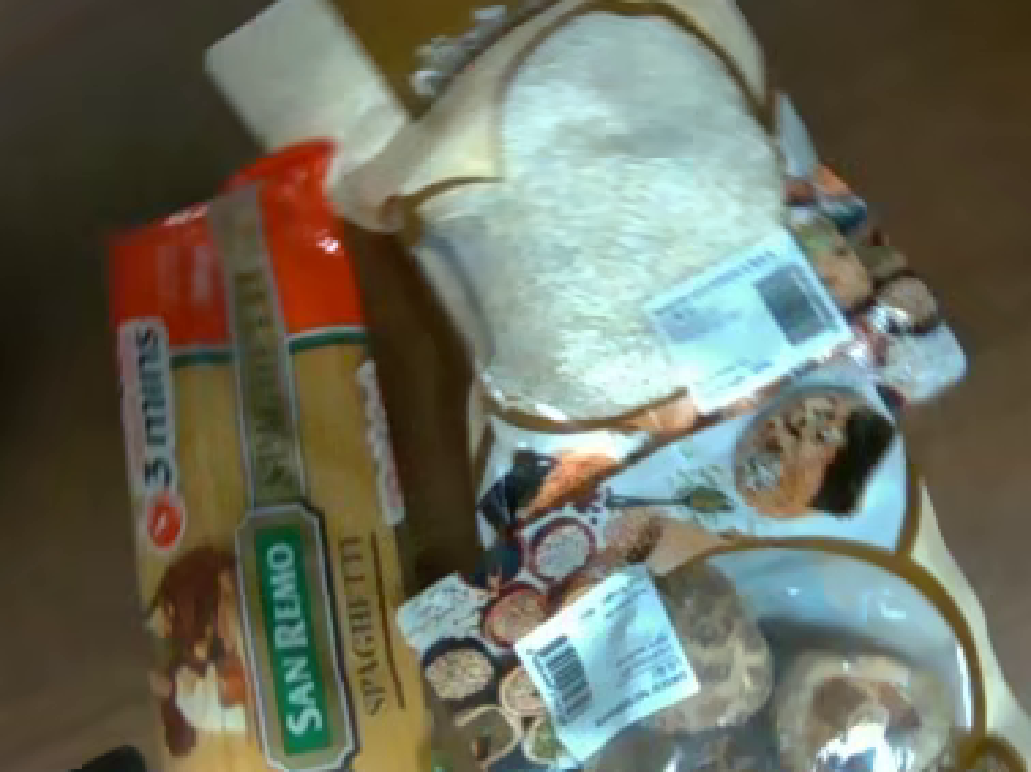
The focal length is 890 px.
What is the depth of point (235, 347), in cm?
27.3
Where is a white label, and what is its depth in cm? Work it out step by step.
Position in the image: (601, 656)
Edges: (571, 602), (642, 719)
Size in pixels = √((642 − 571)² + (719 − 602)²) = 137 px
Physical size ≈ 3.9 cm
Depth = focal length × physical size ÷ size in pixels = 890 × 3.9 ÷ 137 = 25.3 cm
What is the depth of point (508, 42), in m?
0.284
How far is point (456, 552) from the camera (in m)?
0.283
